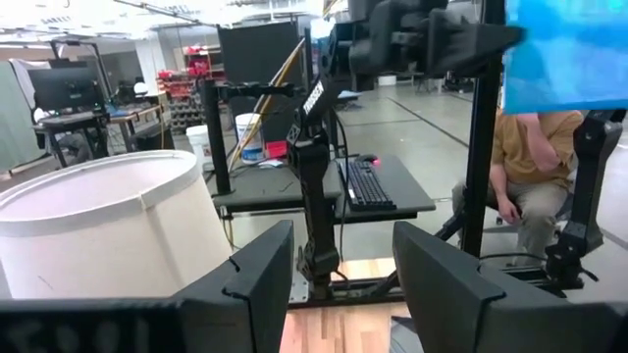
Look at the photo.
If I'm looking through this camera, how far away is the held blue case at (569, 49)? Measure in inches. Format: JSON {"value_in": 9.9}
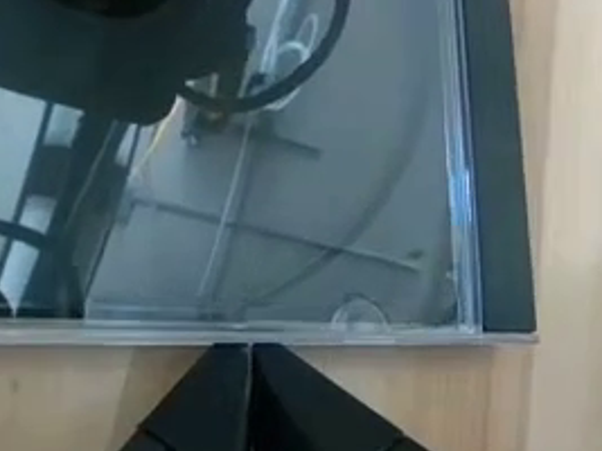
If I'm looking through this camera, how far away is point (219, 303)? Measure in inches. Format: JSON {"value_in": 4.7}
